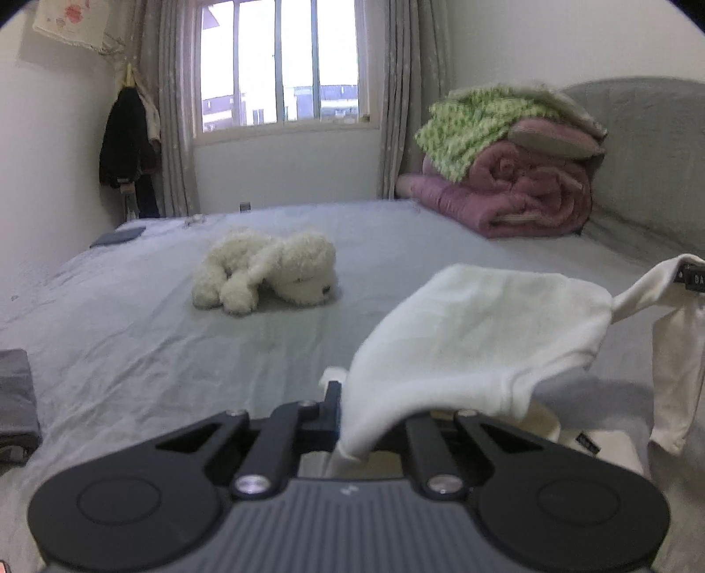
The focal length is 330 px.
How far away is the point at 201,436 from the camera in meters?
0.080

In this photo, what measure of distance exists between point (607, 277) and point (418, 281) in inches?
19.65

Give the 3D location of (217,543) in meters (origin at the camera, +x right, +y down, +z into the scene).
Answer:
(-0.022, 0.039, 0.042)

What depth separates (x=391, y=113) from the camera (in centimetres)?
201.7

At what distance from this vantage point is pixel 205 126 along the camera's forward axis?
6.925ft

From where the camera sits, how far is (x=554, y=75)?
1.023m

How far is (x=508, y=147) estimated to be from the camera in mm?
850

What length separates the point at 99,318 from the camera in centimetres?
52.2

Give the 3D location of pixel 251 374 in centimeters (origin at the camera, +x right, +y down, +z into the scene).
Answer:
(-11.7, 7.7, 38.5)

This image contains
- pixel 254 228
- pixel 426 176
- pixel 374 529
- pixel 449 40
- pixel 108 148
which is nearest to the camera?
pixel 374 529

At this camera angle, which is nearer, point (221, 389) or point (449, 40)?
point (221, 389)

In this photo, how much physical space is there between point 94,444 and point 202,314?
0.994 feet

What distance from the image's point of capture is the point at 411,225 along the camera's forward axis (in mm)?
1027

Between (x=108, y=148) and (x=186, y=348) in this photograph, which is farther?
(x=108, y=148)

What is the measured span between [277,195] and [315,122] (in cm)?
62.2

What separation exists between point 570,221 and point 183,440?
4.038 ft

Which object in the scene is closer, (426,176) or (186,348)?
(186,348)

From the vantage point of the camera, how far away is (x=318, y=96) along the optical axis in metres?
2.134

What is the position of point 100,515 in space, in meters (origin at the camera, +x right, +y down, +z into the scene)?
(-0.047, 0.039, 0.040)

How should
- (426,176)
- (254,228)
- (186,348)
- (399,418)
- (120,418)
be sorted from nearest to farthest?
1. (399,418)
2. (120,418)
3. (186,348)
4. (254,228)
5. (426,176)

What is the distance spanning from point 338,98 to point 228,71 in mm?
902

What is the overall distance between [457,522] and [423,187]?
1.361 m

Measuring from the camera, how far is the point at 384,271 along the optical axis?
0.675m
